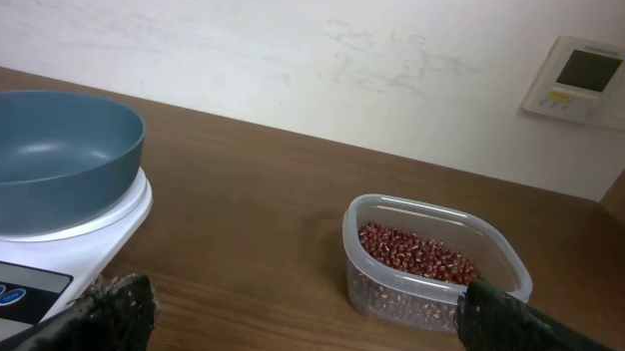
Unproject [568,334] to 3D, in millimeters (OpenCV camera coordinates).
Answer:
(49, 31, 62)

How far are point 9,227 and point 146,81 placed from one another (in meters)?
0.438

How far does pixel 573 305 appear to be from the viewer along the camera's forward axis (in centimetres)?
36.7

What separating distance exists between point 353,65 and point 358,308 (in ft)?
1.345

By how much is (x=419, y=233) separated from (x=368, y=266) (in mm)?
118

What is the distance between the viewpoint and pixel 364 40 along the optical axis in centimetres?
53.8

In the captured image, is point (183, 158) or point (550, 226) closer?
point (183, 158)

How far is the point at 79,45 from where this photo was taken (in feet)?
1.896

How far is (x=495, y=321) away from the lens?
0.079m

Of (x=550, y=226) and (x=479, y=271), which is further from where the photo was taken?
(x=550, y=226)

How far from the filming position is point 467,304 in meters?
0.093

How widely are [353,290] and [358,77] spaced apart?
1.292 ft

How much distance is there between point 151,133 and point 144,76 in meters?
0.158

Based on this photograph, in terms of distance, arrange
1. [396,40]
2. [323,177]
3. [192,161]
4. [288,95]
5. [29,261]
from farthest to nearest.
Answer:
[288,95] > [396,40] > [323,177] > [192,161] > [29,261]

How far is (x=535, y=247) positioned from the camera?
1.492ft

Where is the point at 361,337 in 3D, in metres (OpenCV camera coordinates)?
(0.042, 0.139, 0.277)

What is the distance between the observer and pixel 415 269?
0.295 m

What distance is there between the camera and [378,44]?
0.539 meters

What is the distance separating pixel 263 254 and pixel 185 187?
0.145 m

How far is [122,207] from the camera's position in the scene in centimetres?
29.7

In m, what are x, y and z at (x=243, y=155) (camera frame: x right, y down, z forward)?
(-0.109, -0.032, 0.510)

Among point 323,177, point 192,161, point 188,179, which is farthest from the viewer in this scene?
point 323,177
